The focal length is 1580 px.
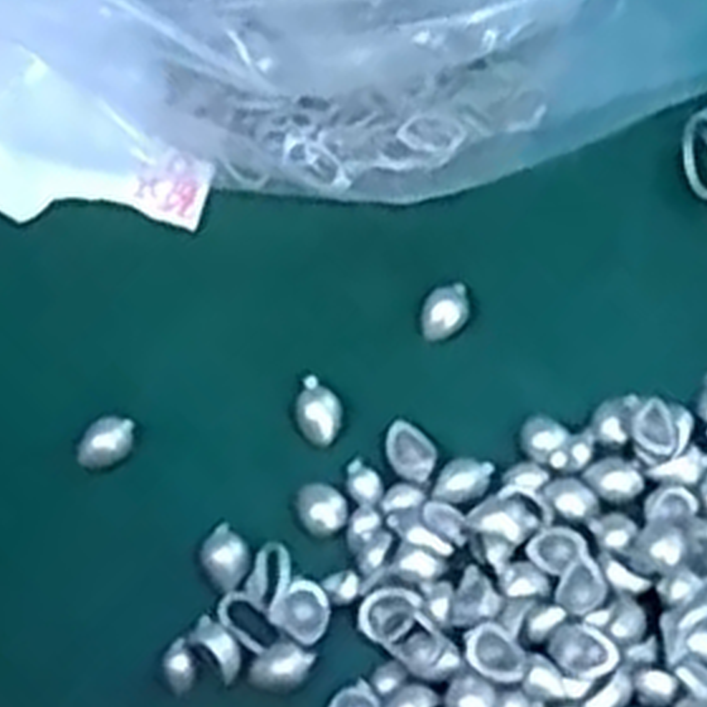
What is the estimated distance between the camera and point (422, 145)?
37.5 cm

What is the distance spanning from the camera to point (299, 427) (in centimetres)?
34.0

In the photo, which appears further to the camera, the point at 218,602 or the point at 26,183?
the point at 26,183

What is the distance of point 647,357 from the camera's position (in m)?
0.354

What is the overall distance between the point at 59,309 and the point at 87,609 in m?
0.071

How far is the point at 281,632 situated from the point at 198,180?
11.2cm

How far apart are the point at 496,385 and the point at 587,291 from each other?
0.033 m

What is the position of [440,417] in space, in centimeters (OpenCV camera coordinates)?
(1.9, 1.4, 34.2)

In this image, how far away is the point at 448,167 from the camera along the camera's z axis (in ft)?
1.228

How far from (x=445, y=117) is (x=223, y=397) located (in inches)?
3.56

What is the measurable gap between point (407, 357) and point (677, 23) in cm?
11.7

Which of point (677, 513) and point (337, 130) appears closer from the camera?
point (677, 513)

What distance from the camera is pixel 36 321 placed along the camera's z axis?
0.354 meters

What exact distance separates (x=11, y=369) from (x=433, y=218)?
10.2 cm

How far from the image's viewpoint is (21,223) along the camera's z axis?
0.363 m

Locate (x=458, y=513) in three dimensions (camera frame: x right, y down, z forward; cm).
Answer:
(2.2, 3.3, 33.1)

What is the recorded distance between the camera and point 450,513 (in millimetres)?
331

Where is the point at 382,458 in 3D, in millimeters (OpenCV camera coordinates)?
(6, 22, 335)

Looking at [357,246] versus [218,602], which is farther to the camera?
[357,246]

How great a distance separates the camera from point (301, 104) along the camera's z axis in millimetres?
374

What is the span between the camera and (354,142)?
1.223ft
